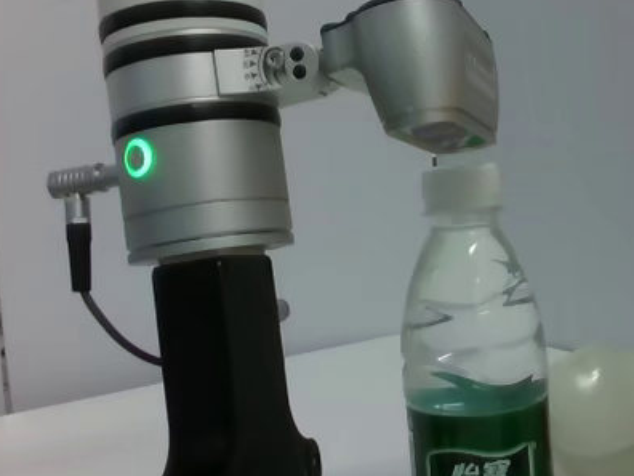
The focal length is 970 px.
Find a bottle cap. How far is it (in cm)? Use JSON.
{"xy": [453, 189], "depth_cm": 38.4}
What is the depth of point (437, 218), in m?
0.391
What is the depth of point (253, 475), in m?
0.324
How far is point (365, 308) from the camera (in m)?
0.937
